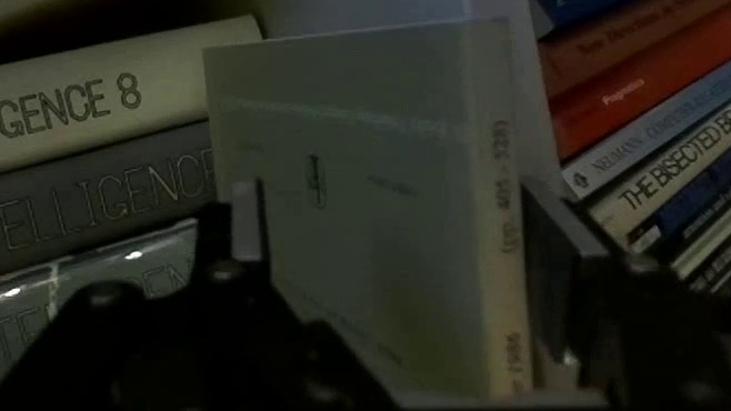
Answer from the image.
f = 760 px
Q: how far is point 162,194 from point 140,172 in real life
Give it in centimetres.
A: 1.3 cm.
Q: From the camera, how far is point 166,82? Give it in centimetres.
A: 31.3 cm.
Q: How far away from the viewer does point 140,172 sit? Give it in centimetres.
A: 30.4 cm.
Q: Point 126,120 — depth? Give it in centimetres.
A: 30.4 cm.
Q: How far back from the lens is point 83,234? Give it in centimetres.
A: 29.3 cm.
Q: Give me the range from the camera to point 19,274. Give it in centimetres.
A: 28.1 cm.
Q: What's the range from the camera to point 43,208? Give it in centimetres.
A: 28.5 cm.
